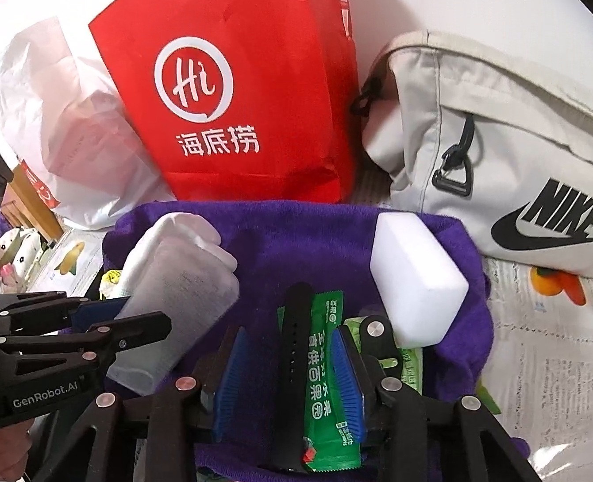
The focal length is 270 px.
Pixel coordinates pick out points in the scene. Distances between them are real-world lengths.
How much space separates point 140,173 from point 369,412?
361 millimetres

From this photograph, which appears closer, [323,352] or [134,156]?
[323,352]

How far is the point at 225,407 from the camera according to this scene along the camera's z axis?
6.5cm

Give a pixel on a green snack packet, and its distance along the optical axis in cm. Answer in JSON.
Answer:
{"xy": [325, 387], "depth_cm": 14.3}

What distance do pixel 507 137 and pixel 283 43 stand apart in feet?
0.557

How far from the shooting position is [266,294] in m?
0.219

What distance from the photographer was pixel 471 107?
14.7 cm

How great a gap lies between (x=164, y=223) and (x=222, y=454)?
0.169m

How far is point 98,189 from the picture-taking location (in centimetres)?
27.3

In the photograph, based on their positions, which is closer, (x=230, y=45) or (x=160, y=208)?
(x=230, y=45)

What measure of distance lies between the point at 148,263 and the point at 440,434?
0.204 m

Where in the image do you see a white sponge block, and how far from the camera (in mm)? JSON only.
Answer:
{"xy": [415, 284], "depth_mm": 132}

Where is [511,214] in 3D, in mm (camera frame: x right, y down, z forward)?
(167, -24, 163)

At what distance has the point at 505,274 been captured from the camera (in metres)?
0.195

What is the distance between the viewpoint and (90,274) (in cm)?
28.2

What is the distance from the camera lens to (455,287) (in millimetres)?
120

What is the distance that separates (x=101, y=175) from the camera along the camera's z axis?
0.269 metres

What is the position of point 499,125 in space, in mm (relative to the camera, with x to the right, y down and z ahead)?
(143, -85, 140)

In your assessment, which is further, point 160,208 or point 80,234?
point 80,234
